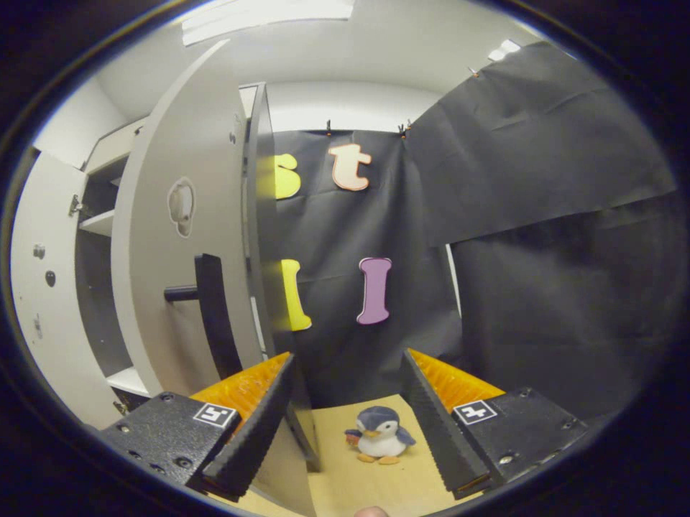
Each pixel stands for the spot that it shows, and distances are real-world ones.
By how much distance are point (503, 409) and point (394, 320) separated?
99.4cm

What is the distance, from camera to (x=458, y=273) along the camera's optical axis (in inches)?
34.89

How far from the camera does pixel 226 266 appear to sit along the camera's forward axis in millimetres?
238

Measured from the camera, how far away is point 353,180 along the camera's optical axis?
101.3 cm

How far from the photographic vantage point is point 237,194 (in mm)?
314

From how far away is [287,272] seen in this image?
2.939 feet

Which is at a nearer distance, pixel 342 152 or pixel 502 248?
pixel 502 248

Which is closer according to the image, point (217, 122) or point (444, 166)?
point (217, 122)

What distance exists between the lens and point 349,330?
0.967 meters

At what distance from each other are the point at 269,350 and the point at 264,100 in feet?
2.021

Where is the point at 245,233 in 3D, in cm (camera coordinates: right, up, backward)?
(-15.8, 4.5, -34.1)

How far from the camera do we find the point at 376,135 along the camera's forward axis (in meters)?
1.094

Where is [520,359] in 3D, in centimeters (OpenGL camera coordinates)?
(61.5, -39.5, -55.9)

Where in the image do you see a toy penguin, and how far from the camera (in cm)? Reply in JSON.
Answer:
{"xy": [378, 435], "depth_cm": 41.4}

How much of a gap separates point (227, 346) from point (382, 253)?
36.26 inches

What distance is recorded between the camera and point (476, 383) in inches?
3.37

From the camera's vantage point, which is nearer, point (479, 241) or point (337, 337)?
point (479, 241)

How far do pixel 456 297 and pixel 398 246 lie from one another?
0.389 metres
